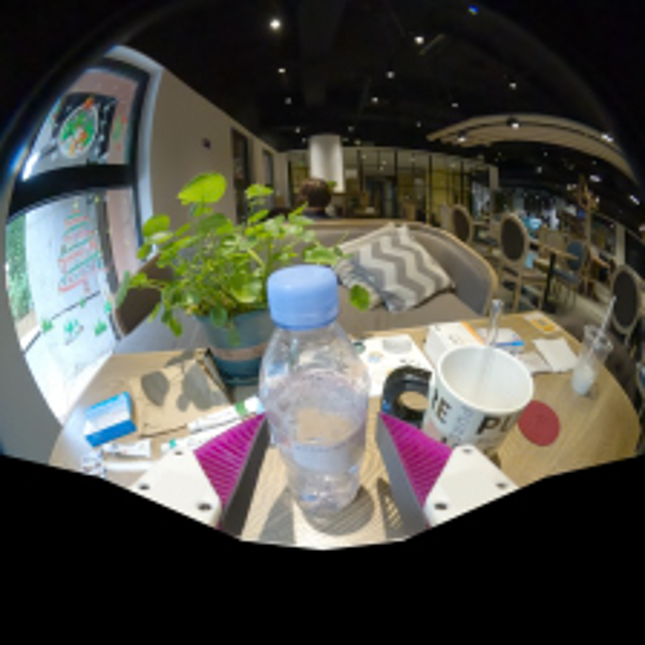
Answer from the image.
> Find the distance between the chevron-patterned pillow at (x=398, y=269) and the white cup at (x=476, y=393). In mm, please.
967 mm
> Find the depth of the potted green plant at (x=226, y=266). In mm, please.
288 mm
> Tell me how far into the scene the white cup at (x=476, y=393) sits, measured from the camera. In mm, please.
205 mm
